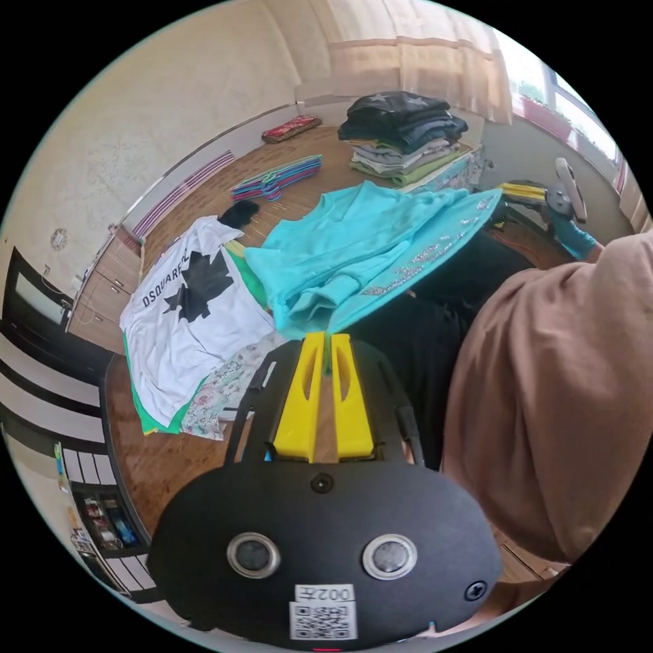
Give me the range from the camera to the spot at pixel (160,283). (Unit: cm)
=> 60.1
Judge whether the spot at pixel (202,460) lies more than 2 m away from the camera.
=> No.
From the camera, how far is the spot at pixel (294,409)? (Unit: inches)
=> 2.9
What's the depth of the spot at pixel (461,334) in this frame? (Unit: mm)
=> 255
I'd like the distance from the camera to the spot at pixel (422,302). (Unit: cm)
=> 33.3
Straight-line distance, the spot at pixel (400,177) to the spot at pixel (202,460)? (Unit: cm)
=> 185.6
